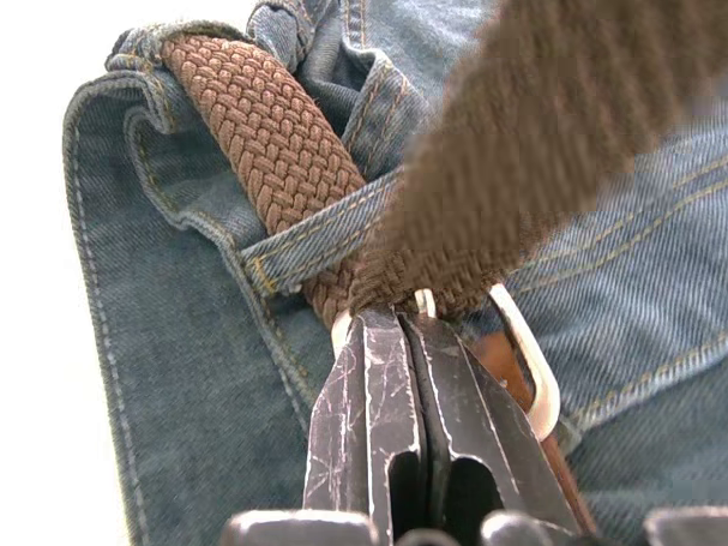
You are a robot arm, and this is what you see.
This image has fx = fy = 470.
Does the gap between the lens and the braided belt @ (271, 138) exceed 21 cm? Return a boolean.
false
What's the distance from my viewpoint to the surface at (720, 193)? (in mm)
128 mm
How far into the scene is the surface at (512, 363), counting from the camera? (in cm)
9.5 cm
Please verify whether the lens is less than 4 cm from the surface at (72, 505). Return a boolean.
false
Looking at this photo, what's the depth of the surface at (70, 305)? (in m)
0.127 m
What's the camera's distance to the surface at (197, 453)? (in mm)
102 mm
